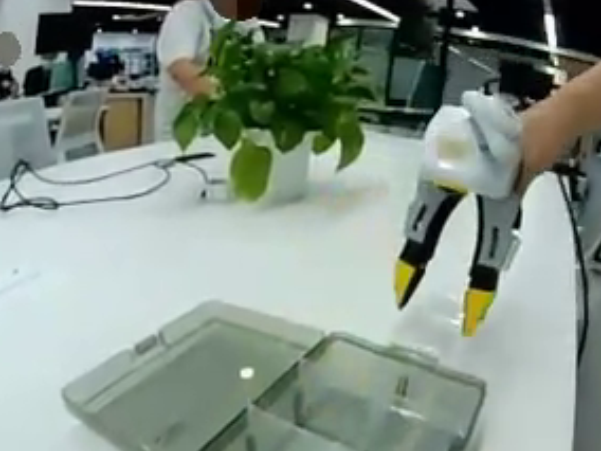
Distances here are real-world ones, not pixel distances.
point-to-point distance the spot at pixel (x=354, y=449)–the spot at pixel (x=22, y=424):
23.9 centimeters
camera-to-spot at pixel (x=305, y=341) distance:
32.6 centimeters
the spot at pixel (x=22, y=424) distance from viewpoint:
25.1 centimeters
